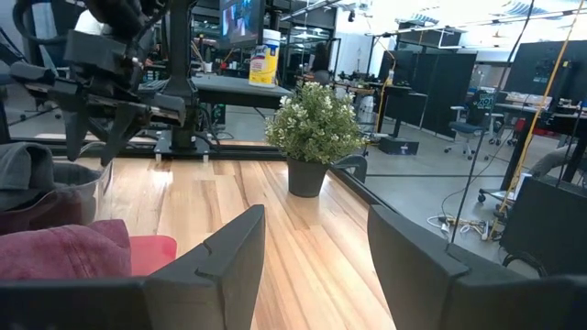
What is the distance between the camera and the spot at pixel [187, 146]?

0.724 metres.

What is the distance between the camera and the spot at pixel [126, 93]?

0.359 metres.

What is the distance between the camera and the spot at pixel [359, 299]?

0.346 metres.

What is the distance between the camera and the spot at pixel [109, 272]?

0.224 metres.

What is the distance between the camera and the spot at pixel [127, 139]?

0.373 metres.

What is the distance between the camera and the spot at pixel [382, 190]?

2.859 metres.

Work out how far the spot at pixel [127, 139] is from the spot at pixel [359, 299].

0.345 metres.

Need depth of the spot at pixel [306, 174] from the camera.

0.575 metres.

